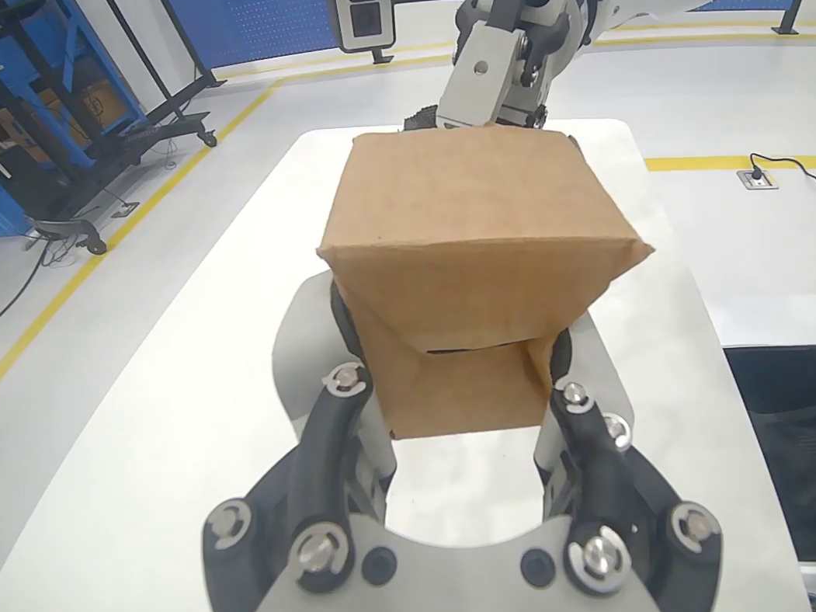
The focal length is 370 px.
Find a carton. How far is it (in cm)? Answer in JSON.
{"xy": [469, 238], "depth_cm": 8.5}
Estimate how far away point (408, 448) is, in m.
0.300
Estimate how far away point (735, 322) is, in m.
0.625
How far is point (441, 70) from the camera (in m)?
2.538
